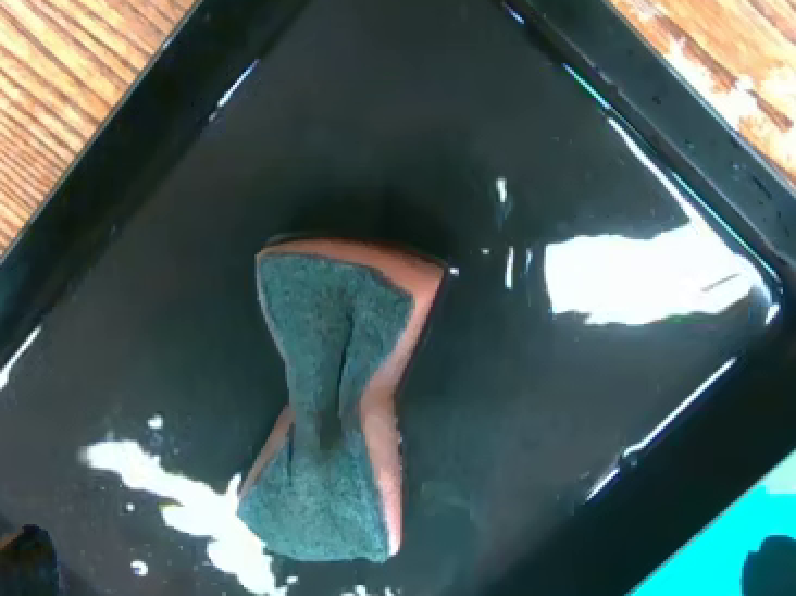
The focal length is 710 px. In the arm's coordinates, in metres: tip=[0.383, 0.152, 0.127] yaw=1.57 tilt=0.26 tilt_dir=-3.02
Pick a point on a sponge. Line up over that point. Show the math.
Sponge: at (331, 403)
Spot straight below the gripper: (413, 352)
Gap right in the image ≈ -0.023 m
Gap up in the image ≈ -0.012 m
Image right, in the arm's axes = (cos(yaw), sin(yaw)) = (cos(1.57), sin(1.57)) = (0.001, 1.000)
Image up, in the arm's axes = (-sin(yaw), cos(yaw)) = (-1.000, 0.001)
Move = gap right × image right + gap up × image up = -0.023 × (0.001, 1.000) + (-0.012) × (-1.000, 0.001) = (0.012, -0.023) m
Target = tip + move = (0.383, 0.152) + (0.012, -0.023) = (0.395, 0.129) m
Distance to move = √(0.012² + (-0.023)²) = 0.026 m
Lined up already (within 0.02 m)? 0.026 ≥ 0.02, so no
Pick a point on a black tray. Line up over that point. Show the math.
Black tray: at (142, 209)
Spot straight below the gripper: (413, 352)
Gap right in the image ≈ -0.085 m
Gap up in the image ≈ 0.041 m
Image right, in the arm's axes = (cos(yaw), sin(yaw)) = (cos(1.57), sin(1.57)) = (0.001, 1.000)
Image up, in the arm's axes = (-sin(yaw), cos(yaw)) = (-1.000, 0.001)
Move = gap right × image right + gap up × image up = -0.085 × (0.001, 1.000) + 0.041 × (-1.000, 0.001) = (-0.041, -0.085) m
Target = tip + move = (0.383, 0.152) + (-0.041, -0.085) = (0.342, 0.067) m
Distance to move = √((-0.041)² + (-0.085)²) = 0.094 m
Lined up already (within 0.02 m)? 0.094 ≥ 0.02, so no
